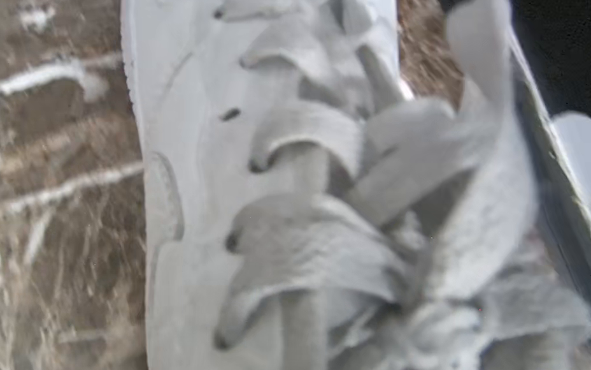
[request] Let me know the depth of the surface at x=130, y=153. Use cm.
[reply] 15.7 centimeters.
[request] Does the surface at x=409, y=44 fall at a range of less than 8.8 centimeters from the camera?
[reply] No.
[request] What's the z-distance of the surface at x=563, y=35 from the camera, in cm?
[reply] 27.1 centimeters.
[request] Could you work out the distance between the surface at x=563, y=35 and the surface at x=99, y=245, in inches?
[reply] 10.0 inches.
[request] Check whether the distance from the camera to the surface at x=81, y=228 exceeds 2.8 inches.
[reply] Yes.
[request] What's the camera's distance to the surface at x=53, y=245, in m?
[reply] 0.145 meters.
